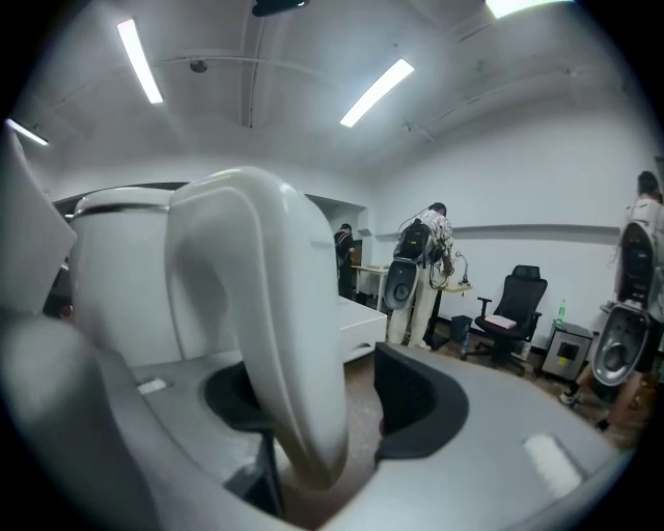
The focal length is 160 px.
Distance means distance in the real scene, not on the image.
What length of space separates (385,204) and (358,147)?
4.374ft

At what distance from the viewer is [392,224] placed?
289.2 cm

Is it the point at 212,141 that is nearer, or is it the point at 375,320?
the point at 375,320

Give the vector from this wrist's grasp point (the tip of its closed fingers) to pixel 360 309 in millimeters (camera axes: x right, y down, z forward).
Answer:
(85, 78, 360)

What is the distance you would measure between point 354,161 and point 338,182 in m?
0.698

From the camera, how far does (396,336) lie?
5.064 ft

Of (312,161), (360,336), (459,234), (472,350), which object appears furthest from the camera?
(312,161)

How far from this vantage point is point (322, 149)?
108.45 inches

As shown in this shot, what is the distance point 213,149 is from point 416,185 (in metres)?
3.561

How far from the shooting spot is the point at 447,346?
1.517 metres

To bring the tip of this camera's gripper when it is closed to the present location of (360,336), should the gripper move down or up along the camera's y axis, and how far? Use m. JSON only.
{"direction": "down", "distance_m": 0.108}

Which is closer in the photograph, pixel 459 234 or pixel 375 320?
pixel 375 320

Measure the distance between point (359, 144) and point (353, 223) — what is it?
1980mm

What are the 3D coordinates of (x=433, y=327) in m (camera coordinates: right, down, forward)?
(1.258, 0.773, 1.747)

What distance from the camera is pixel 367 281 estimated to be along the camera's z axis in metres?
3.527

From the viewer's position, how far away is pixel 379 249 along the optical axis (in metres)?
3.355

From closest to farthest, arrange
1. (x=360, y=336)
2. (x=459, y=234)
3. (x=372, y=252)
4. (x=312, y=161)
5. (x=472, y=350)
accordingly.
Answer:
(x=360, y=336)
(x=472, y=350)
(x=459, y=234)
(x=312, y=161)
(x=372, y=252)

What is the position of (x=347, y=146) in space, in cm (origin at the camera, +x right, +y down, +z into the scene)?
(25.1, -249.0, 277.6)

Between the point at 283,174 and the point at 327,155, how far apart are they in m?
1.036

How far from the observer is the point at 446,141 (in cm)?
170.4

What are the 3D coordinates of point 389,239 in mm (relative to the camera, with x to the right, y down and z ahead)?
(1119, -571, 3085)

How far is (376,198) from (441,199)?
1544 mm

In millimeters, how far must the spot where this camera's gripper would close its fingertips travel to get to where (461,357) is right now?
2052

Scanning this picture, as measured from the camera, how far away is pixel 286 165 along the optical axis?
8.283ft

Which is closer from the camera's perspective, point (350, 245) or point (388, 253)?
point (350, 245)

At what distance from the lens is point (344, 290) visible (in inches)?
99.93

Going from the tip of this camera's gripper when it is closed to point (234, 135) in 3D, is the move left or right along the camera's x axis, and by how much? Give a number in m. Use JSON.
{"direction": "left", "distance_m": 1.767}
